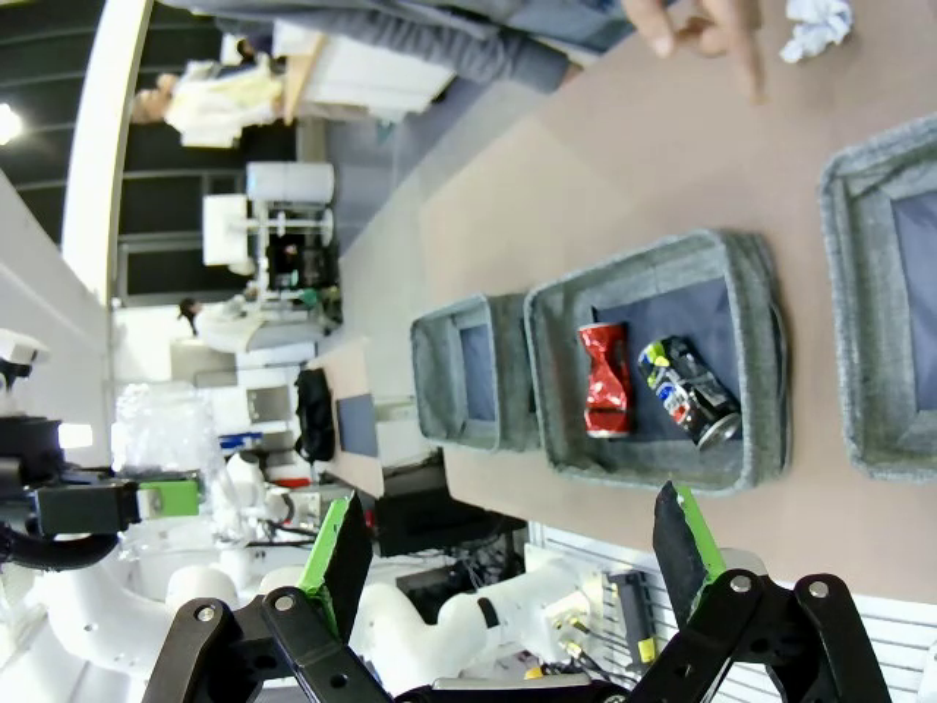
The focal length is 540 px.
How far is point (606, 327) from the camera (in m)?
0.568
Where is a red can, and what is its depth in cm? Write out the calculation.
Location: (603, 340)
Edges: (602, 325), (610, 439)
Apparent size = sqrt((610 - 602)^2 + (439 - 325)^2) = 114 px
True size ≈ 12.5 cm
Distance = focal length * true size / apparent size = 540 * 12.5 / 114 = 59.2 cm
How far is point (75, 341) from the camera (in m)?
3.781
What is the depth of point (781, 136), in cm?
38.5
